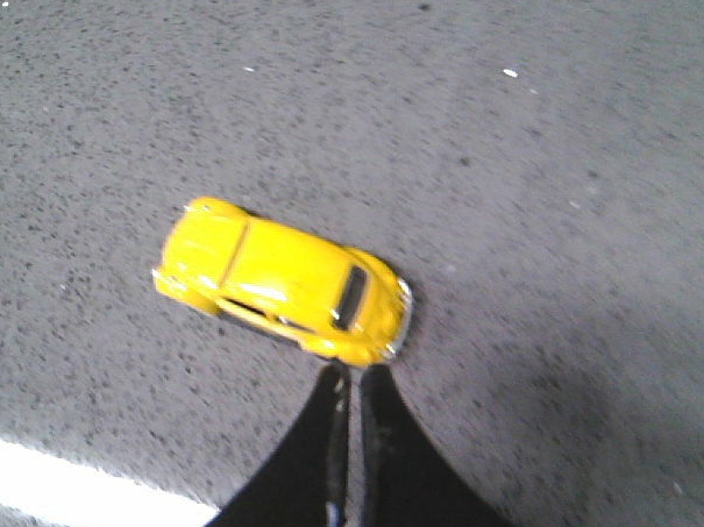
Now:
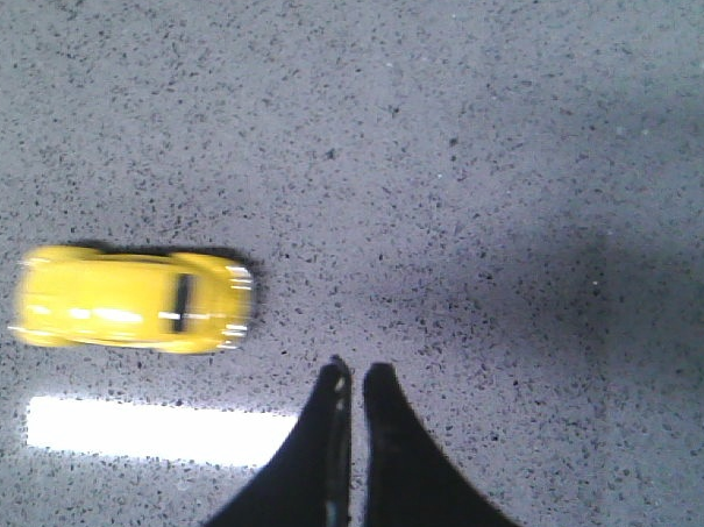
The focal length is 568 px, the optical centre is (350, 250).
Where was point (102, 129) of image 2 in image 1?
[238, 92]
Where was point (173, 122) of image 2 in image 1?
[311, 101]
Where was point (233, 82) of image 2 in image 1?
[377, 76]
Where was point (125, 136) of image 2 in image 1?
[259, 103]
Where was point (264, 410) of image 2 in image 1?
hidden
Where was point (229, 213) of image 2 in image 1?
[349, 195]
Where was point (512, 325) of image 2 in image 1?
[638, 371]
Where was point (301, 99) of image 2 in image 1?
[443, 105]
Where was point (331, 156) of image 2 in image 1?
[464, 163]
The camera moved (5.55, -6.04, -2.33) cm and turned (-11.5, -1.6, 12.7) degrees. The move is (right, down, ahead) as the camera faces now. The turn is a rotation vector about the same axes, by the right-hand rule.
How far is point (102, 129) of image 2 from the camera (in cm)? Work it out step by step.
Same point in image 1: (238, 92)
Lens distortion: small
Corrected for the turn = (238, 92) rotated by (11.5, 1.6, -12.7) degrees = (199, -8)
Shift in y = -8 - 129 = -137 px
Pixels from centre = -8 - 250 = -258 px
Depth = (focal length × move down - pixels from centre × move ahead) / shift = (568 × (-6.04) - (-258) × (-2.33)) / (-137) = (-3430.72 - 601.14) / (-137) = -4031.86 / (-137) = 29.4 cm
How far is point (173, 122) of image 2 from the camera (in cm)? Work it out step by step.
Same point in image 1: (311, 101)
Lens distortion: small
Corrected for the turn = (311, 101) rotated by (11.5, 1.6, -12.7) degrees = (277, -16)
Shift in y = -16 - 122 = -138 px
Pixels from centre = -16 - 250 = -266 px
Depth = (focal length × move down - pixels from centre × move ahead) / shift = (568 × (-6.04) - (-266) × (-2.33)) / (-138) = (-3430.72 - 619.78) / (-138) = -4050.5 / (-138) = 29.4 cm
